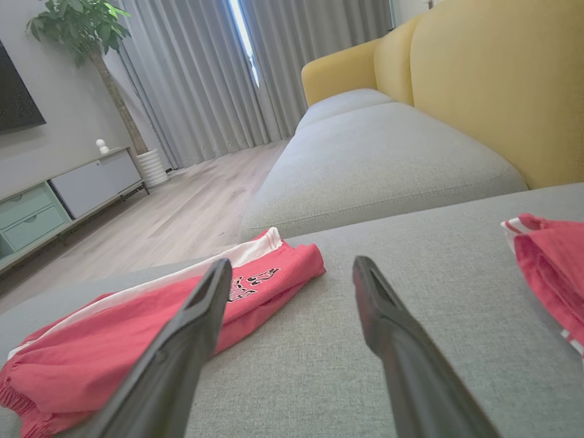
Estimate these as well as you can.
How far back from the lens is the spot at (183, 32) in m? 3.40
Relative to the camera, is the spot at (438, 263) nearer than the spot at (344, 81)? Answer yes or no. Yes
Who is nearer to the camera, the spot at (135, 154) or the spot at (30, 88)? spot at (30, 88)
